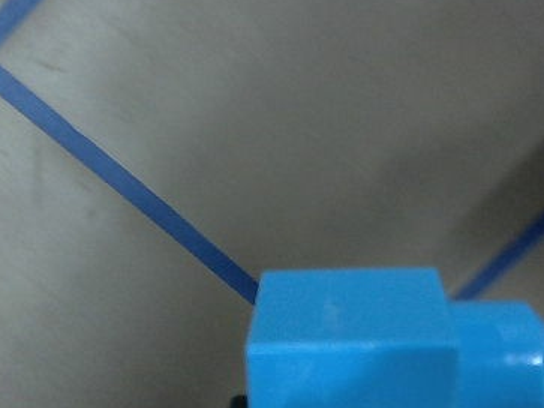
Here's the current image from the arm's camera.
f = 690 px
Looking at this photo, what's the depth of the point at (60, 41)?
30.7 cm.

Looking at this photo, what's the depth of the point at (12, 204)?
32.8 cm.

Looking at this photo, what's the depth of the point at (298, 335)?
12.4 cm.

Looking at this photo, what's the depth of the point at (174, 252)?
33.4 cm.

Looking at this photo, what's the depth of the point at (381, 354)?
12.0 cm.

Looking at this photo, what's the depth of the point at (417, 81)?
31.0 cm.

